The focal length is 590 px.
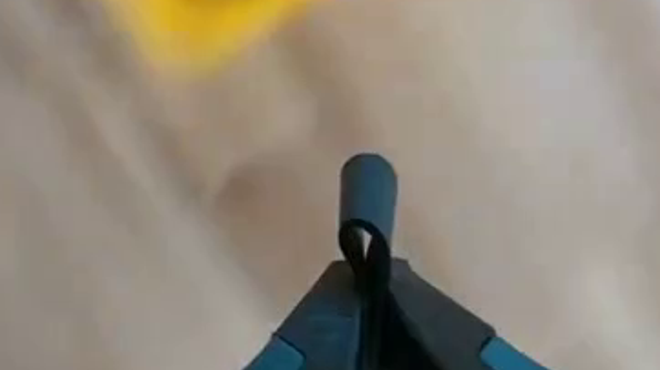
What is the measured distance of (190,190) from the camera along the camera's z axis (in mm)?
162

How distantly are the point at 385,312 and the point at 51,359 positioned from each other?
112 millimetres

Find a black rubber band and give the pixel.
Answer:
[365,199]

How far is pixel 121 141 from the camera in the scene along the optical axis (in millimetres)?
157

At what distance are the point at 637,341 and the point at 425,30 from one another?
0.406ft

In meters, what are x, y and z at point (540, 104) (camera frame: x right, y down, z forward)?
(0.064, -0.024, 0.182)

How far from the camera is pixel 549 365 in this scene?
19.0 centimetres

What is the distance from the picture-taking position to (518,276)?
7.29 inches

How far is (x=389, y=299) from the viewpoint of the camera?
87 millimetres

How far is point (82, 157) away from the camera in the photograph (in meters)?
0.155

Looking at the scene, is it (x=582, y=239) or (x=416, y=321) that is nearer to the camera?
(x=416, y=321)

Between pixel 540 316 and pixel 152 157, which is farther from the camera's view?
pixel 540 316

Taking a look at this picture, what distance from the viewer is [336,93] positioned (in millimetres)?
168

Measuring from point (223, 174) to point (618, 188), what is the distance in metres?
0.124

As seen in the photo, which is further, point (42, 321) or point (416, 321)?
point (42, 321)

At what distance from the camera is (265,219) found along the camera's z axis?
0.167 meters

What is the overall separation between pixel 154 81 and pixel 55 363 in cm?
8.1

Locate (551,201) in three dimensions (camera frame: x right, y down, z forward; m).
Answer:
(0.069, 0.005, 0.185)
